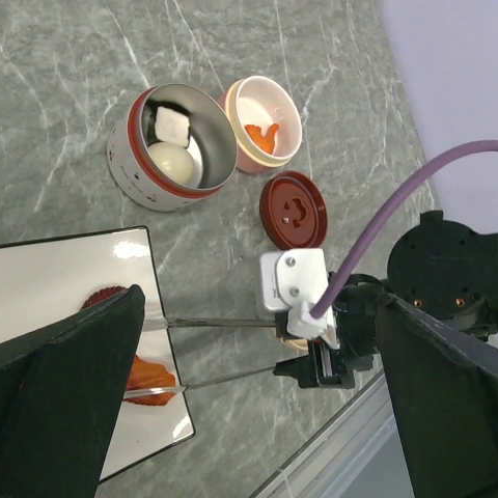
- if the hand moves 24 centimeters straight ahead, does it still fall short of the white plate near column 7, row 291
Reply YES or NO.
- NO
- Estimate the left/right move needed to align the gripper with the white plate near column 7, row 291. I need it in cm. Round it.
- 21 centimeters left to line up with the white plate near column 7, row 291.
